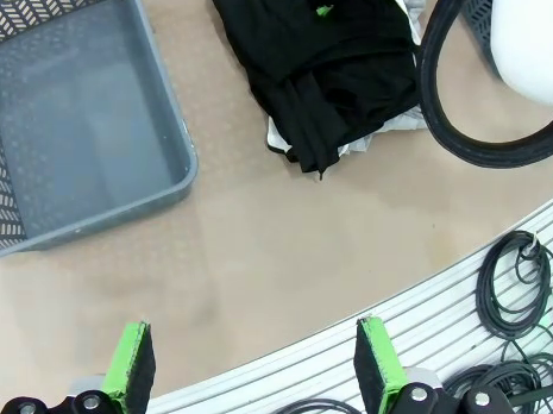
How far into the scene is the point at x=370, y=267, counting from the camera? No need to be exact. Don't use digits.
Forty-nine centimetres
Estimate depth: the point at x=281, y=337. No need to be exact. Don't use digits.
Forty-seven centimetres
Is the point at x=14, y=331 more than 80 centimetres from where the picture was taken? (Y/N)
N
Who's closer to the camera, the point at x=372, y=140 or the point at x=33, y=264?
The point at x=33, y=264
Would the point at x=171, y=133 be more than 20 centimetres from the camera in this shot? (Y/N)
Y
How far into the scene is the point at x=194, y=106, counting from the camera? No need to be exact. Don't use digits.
Forty-eight centimetres
